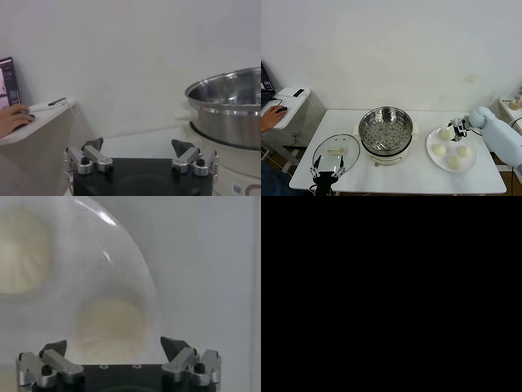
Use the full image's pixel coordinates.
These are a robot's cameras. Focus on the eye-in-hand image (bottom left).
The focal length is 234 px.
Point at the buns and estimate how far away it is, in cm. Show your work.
Location: (12, 251)
Edge pixels: (11, 209), (11, 293)
Size in the image = 293 − 209 = 84 px
True size ≈ 8.8 cm
Distance from the camera = focal length × true size ÷ size in the image = 234 × 8.8 ÷ 84 = 24.5 cm
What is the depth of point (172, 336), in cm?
32.3
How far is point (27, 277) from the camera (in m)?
0.256
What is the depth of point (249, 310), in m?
0.375
